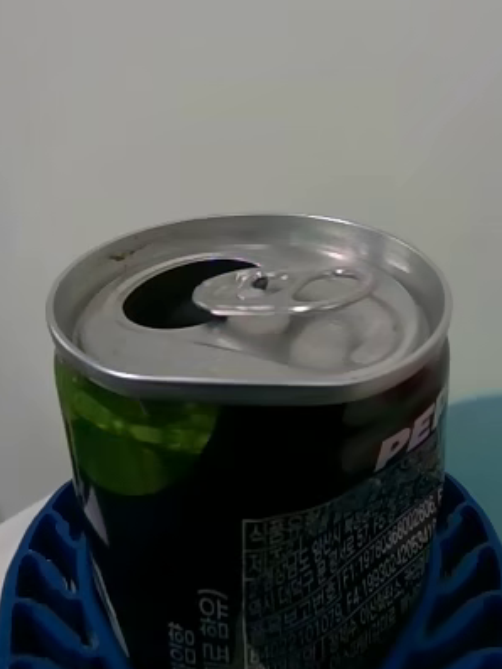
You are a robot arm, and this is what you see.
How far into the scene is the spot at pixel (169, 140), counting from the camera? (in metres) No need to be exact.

0.56 m.

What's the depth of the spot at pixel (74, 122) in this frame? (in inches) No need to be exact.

26 in.

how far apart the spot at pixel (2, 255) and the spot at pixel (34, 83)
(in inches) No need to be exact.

12 in.

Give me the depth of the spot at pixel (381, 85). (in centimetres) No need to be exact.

40 cm.

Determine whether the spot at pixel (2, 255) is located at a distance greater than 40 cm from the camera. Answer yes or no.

Yes.

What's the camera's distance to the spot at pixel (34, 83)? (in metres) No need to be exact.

0.68 m.

